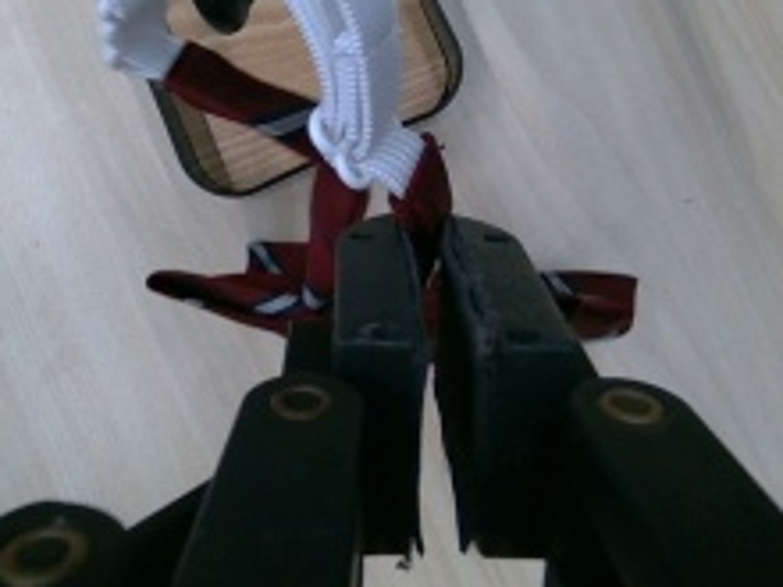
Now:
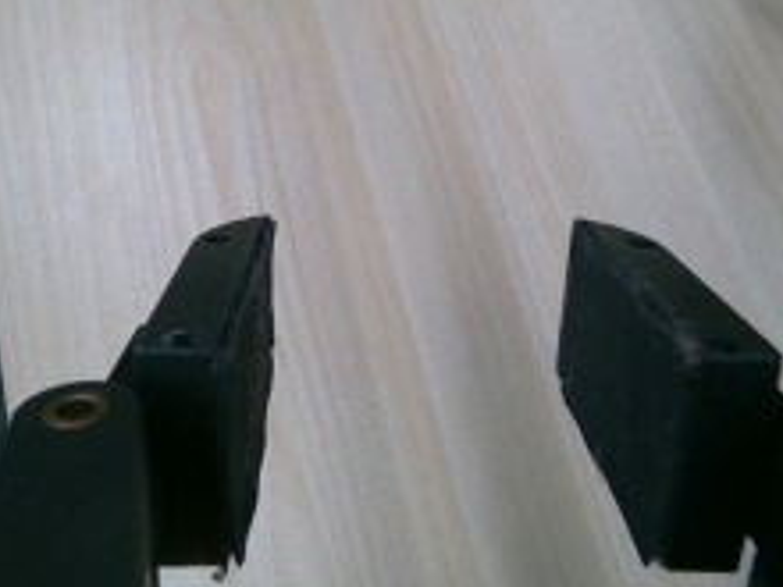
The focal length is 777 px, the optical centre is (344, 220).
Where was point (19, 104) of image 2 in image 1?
out of view
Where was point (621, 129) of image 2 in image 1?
[102, 322]
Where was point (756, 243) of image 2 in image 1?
[195, 395]
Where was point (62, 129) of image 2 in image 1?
out of view
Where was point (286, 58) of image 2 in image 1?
out of view
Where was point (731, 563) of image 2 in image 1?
on the gripper
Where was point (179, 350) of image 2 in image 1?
on the gripper
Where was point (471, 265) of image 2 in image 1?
[8, 432]
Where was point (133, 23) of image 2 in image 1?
out of view
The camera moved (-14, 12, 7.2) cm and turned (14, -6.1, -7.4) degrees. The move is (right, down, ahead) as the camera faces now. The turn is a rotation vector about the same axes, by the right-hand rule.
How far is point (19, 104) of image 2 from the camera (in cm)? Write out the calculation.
Match in image 1: out of view, so can't triangulate
Estimated depth: about 22.2 cm
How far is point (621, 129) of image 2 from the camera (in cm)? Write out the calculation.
Match in image 1: (102, 322)
Lens distortion: small
Without the rotation = (102, 322) rotated by (-14, 6.1, 7.4) degrees = (155, 491)
Shift in x = 155 - 621 = -466 px
Pixels from centre = 155 - 344 = -189 px
Depth = (focal length * move right - pixels from centre * move ahead) / shift = (777 * (-14) - (-189) * 7.2) / (-466) = (-10878 - (-1360.8)) / (-466) = -9517.2 / (-466) = 20.4 cm
